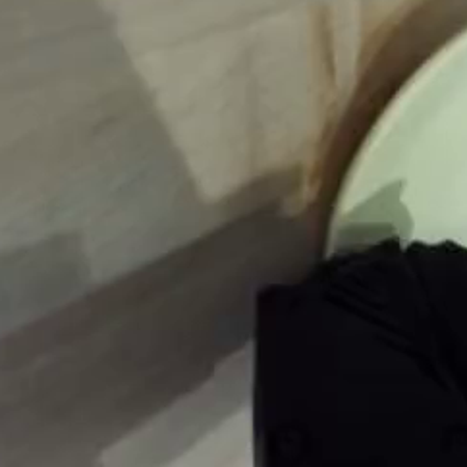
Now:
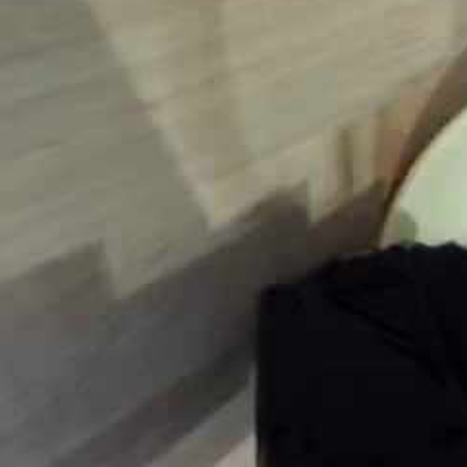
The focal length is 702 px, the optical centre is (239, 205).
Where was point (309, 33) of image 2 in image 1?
out of view
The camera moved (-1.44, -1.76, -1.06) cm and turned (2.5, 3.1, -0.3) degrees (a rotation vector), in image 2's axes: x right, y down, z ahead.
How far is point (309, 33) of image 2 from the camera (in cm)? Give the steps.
Same point in image 1: out of view, so can't triangulate
Depth ≈ 14.8 cm
